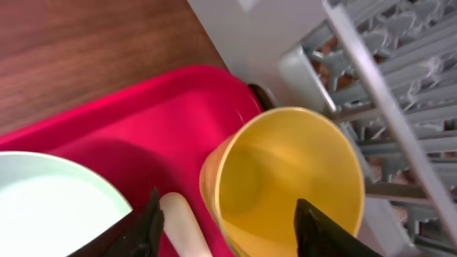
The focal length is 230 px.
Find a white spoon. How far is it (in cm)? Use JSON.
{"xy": [181, 221], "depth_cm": 15.7}
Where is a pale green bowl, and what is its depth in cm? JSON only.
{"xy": [49, 207], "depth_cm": 14.0}
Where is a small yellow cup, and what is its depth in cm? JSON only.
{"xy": [286, 178], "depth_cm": 15.4}
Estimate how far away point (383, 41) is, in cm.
22.2
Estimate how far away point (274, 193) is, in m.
0.16
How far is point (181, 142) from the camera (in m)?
0.17
